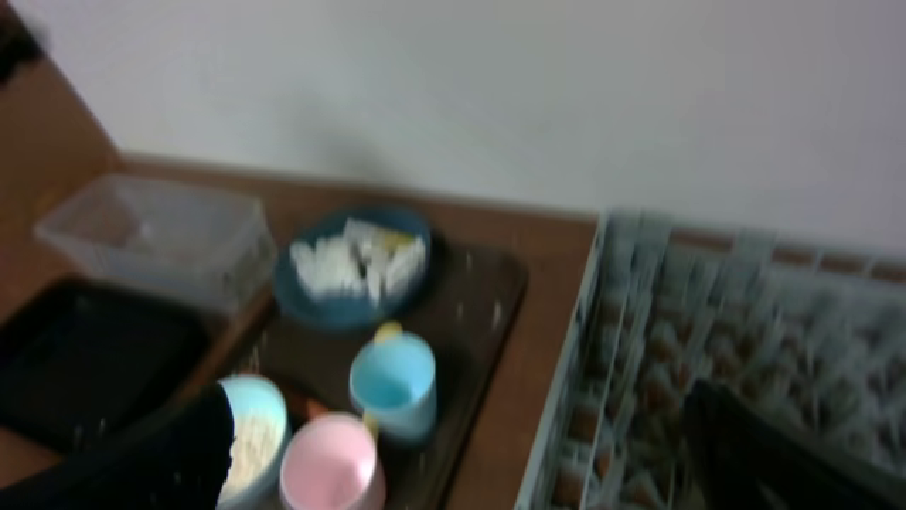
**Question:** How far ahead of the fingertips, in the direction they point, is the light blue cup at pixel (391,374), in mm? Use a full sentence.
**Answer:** The remaining forward travel before the fingers are even with the light blue cup at pixel (391,374) is 283 mm.

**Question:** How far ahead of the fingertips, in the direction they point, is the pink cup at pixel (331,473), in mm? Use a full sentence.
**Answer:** The remaining forward travel before the fingers are even with the pink cup at pixel (331,473) is 219 mm.

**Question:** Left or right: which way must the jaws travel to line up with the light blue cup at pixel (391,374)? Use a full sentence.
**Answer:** To reach the light blue cup at pixel (391,374), the hand has to go left.

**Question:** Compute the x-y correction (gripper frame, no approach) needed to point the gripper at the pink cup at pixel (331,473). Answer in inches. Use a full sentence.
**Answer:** To center the pink cup at pixel (331,473) on the tool axis, the gripper moves 4.2 in left and 11.1 in down.

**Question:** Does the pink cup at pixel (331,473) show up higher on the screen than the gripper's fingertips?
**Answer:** No.

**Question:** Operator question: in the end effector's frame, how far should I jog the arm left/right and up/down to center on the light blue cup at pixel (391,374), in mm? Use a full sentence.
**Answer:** The in-plane displacement from the gripper axis to the light blue cup at pixel (391,374) amounts to 57 mm left and 221 mm down.

